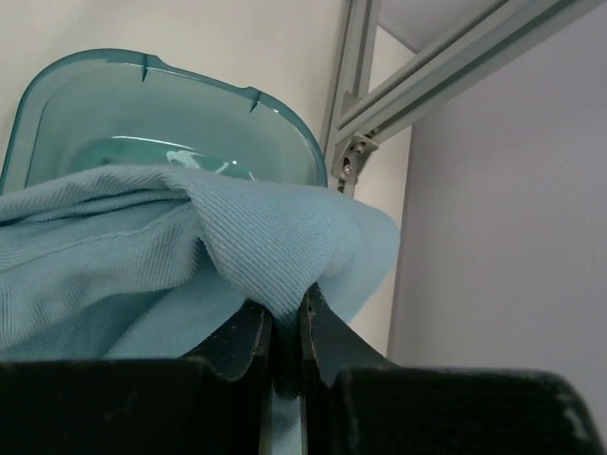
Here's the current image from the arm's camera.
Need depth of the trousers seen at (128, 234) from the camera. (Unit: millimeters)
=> 143mm or so.
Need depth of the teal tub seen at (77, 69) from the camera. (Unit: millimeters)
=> 285mm or so.
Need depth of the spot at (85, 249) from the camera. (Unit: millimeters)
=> 143mm or so.
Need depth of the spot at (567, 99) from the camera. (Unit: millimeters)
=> 434mm or so.
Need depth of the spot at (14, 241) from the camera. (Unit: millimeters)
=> 143mm or so.
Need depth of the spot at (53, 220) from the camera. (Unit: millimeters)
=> 149mm or so.
